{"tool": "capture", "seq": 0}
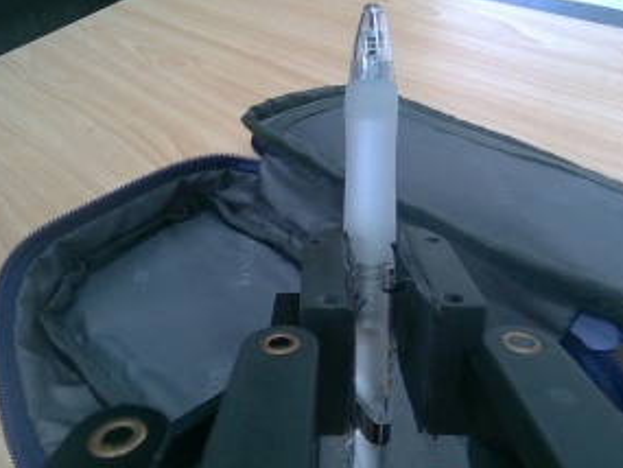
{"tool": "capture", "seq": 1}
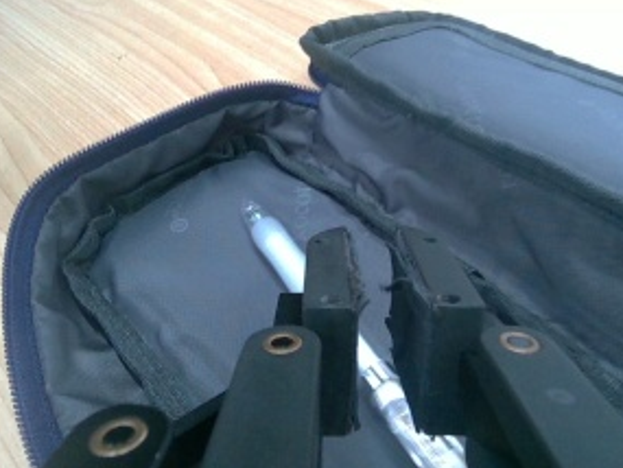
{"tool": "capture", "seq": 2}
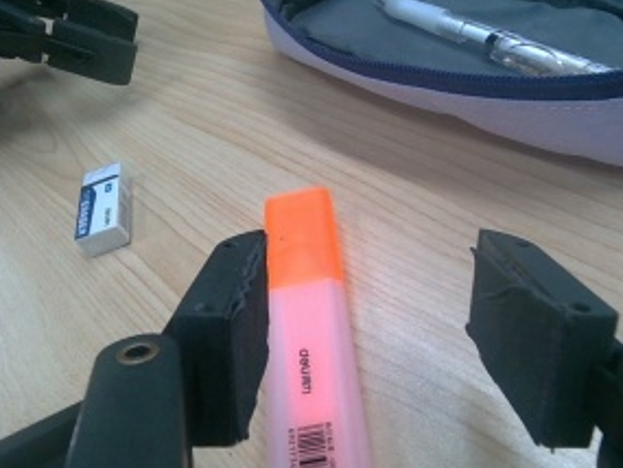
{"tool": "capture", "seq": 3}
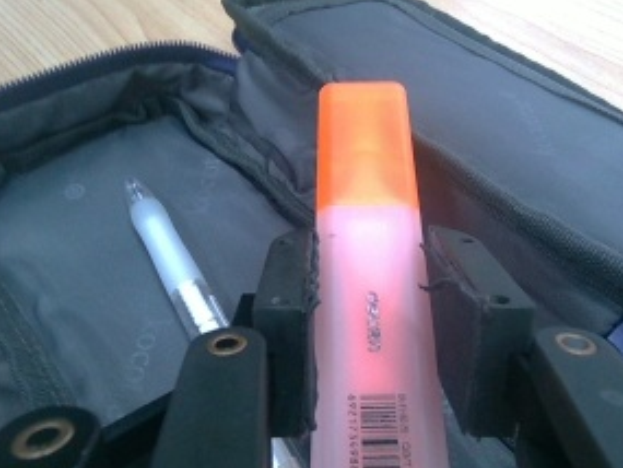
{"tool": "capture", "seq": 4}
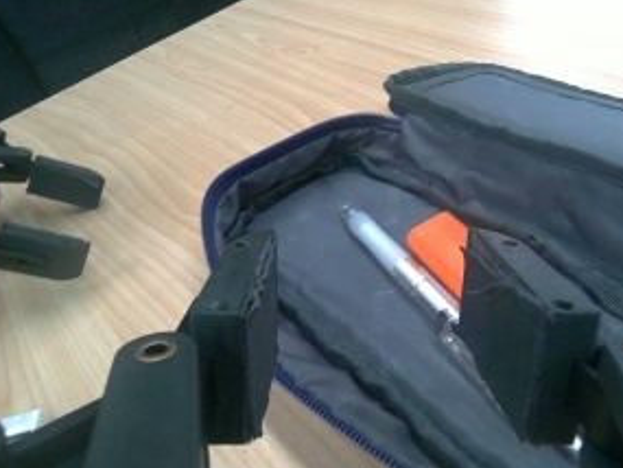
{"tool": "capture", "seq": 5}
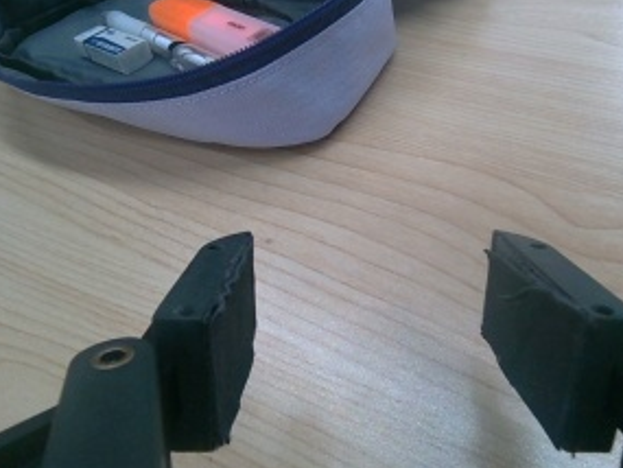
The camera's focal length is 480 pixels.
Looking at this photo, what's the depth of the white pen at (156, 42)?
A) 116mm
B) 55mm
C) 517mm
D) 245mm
D)
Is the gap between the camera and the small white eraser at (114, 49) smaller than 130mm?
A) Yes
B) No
B)
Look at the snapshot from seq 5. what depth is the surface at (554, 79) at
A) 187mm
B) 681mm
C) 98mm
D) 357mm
A)
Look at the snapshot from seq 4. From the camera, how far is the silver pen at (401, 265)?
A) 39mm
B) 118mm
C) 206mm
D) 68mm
C)
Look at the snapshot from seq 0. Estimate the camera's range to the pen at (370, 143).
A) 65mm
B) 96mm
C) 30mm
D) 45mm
B)
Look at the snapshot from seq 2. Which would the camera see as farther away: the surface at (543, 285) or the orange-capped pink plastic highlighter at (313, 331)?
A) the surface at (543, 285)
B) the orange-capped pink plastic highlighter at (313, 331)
B)
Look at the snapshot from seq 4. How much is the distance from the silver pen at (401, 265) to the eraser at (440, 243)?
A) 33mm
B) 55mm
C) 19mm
C)
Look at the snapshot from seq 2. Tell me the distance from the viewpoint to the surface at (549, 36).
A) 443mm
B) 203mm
B)
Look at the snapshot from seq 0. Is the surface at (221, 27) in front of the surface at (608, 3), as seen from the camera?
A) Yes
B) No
A)
